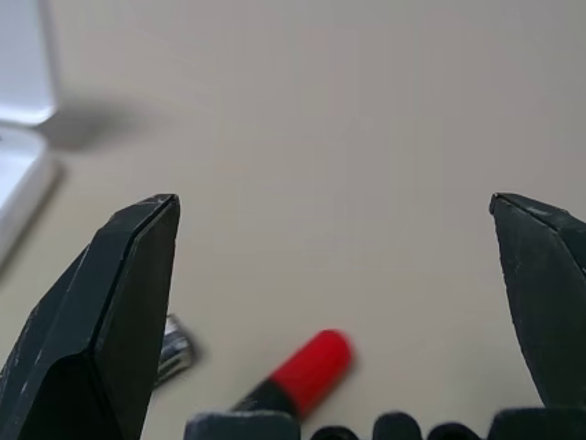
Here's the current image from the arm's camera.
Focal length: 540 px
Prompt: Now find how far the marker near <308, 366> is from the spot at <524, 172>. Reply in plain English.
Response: Estimated: 17.7 centimeters.

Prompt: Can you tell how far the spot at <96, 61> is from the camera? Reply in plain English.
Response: I'd estimate 32.1 centimeters.

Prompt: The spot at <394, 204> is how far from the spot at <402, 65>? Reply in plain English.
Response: Around 12.8 centimeters, point to point.

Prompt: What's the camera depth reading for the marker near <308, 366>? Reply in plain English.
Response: Looks like 18.5 centimeters.

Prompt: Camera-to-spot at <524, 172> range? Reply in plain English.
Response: Around 29.1 centimeters.

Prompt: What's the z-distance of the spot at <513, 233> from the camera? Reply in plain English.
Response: Approximately 11.3 centimeters.

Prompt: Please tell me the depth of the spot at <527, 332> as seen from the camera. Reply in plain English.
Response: 10.6 centimeters.

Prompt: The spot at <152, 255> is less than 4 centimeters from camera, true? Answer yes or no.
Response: no

